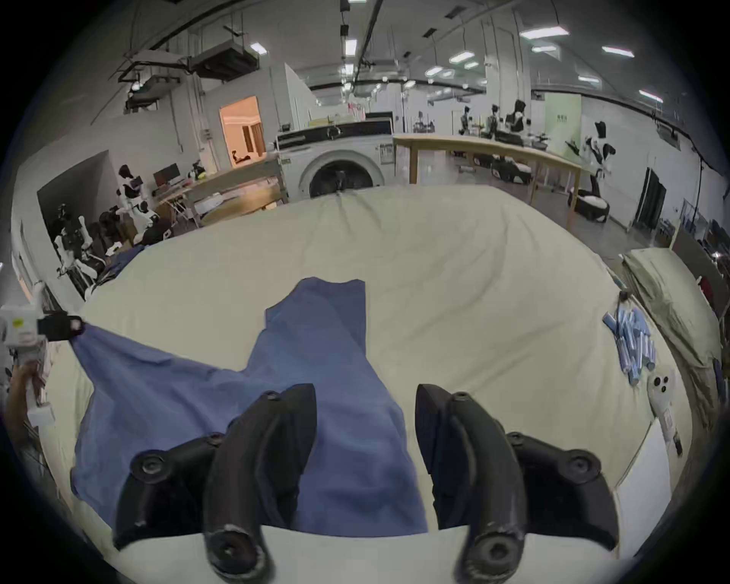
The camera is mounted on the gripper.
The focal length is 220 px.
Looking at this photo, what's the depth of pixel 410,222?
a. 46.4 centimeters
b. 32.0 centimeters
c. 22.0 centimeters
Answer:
a
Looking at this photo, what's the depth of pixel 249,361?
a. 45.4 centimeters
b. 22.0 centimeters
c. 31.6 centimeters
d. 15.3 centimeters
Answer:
b
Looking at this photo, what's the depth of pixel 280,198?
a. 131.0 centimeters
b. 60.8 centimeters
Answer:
a
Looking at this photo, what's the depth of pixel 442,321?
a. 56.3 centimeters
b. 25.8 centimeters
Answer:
b
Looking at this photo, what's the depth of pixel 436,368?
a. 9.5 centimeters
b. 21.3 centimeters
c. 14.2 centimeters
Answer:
b
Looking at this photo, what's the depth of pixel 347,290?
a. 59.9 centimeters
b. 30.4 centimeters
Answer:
b
